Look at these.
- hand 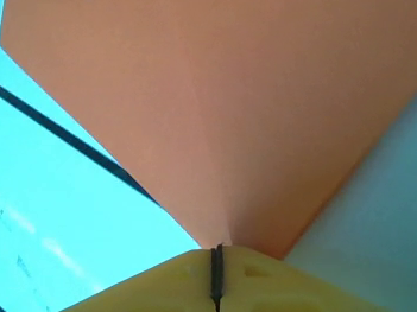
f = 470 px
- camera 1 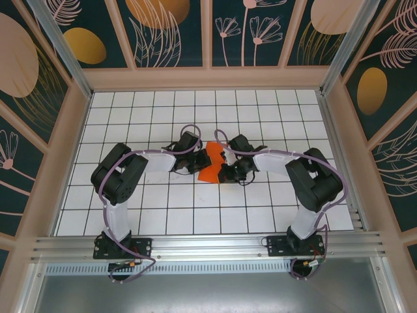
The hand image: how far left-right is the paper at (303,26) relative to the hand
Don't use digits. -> right by fourteen millimetres
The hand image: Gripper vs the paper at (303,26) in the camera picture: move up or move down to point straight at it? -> up
